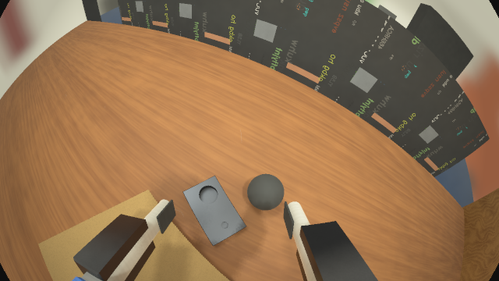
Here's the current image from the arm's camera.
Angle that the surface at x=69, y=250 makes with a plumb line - 62°
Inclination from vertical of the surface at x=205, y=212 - 90°
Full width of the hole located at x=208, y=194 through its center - 2 centimetres
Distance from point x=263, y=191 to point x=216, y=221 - 6 centimetres
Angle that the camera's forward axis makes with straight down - 33°
